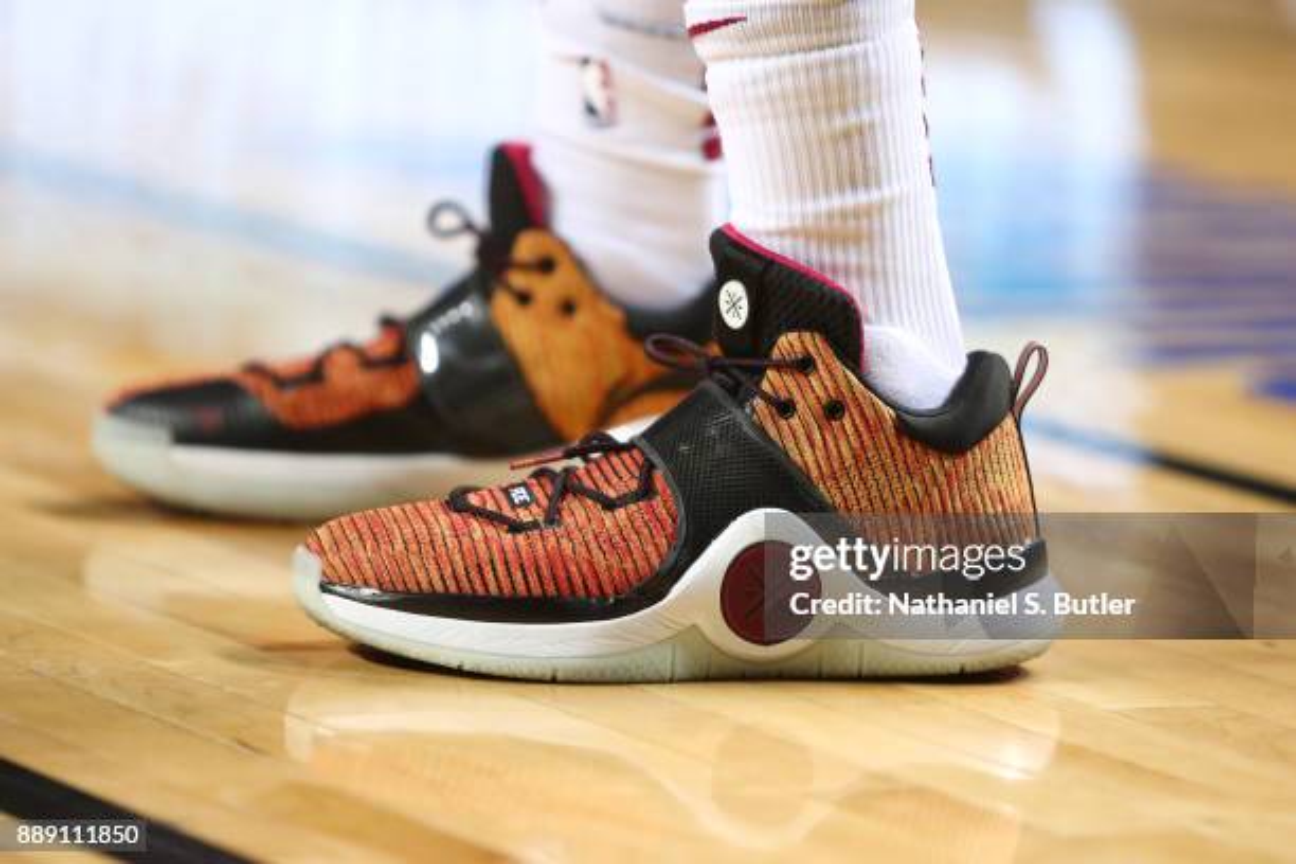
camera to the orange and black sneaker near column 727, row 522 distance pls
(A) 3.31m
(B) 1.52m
B

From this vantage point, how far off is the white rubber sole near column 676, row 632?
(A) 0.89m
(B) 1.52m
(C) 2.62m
B

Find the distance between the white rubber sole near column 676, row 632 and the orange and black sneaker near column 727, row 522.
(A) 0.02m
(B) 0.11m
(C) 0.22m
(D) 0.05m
D

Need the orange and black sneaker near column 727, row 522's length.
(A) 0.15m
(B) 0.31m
B

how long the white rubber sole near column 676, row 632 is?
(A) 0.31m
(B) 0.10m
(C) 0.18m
A

